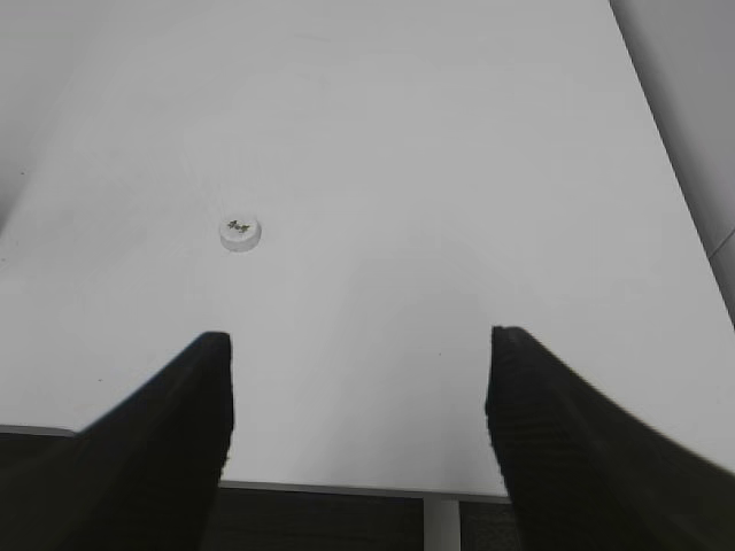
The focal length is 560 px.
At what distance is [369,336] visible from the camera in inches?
15.09

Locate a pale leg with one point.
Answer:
[442,526]

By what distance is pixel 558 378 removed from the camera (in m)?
0.095

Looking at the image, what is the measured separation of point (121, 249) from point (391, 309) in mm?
204

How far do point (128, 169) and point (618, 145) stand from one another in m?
0.420

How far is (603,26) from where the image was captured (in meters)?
0.605

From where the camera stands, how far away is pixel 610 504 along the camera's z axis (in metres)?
0.068

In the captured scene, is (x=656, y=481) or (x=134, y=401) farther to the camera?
(x=134, y=401)

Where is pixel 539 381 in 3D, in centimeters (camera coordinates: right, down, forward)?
(2.8, 2.1, 9.4)

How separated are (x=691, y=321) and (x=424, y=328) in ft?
0.621

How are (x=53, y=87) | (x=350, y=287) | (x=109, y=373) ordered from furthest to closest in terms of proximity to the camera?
(x=53, y=87) > (x=350, y=287) > (x=109, y=373)

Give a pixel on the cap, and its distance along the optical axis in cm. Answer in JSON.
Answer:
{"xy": [239, 232], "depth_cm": 42.2}

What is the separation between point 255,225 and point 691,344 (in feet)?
1.053

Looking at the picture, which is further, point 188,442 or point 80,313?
point 80,313

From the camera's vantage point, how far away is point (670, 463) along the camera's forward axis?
7.2cm

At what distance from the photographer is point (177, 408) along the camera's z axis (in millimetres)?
88

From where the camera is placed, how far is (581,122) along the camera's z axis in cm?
51.7

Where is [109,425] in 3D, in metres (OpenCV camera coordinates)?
(-0.038, 0.025, 0.082)

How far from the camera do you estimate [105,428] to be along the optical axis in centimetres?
8.1
